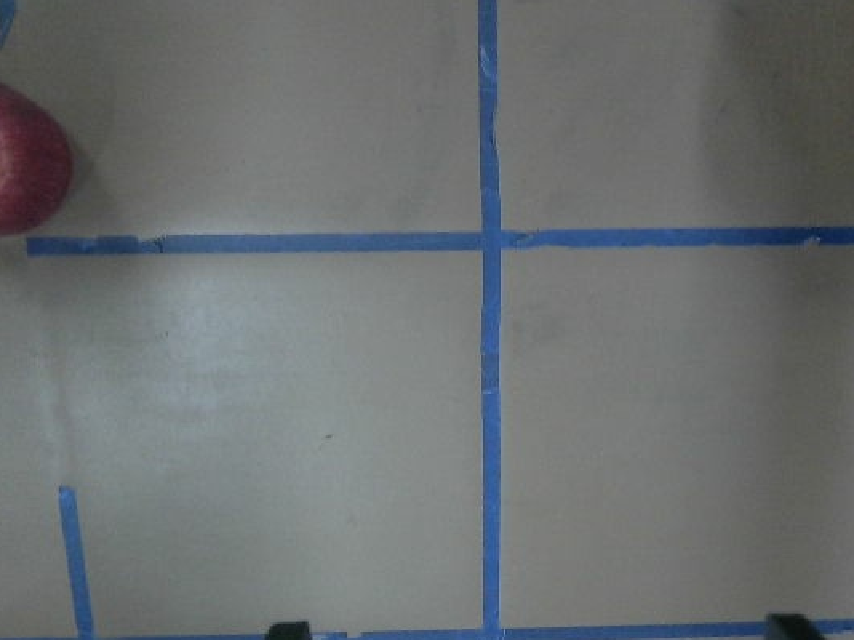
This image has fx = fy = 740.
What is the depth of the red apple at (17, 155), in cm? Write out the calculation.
Physical size ≈ 6.6 cm
Endpoints: (17, 93), (17, 232)
Apparent size = 232 − 93 = 139 px
Distance from the camera = focal length × physical size ÷ apparent size = 740 × 6.6 ÷ 139 = 35.1 cm
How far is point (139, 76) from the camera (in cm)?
37.9
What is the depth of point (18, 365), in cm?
41.3
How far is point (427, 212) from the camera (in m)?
0.399
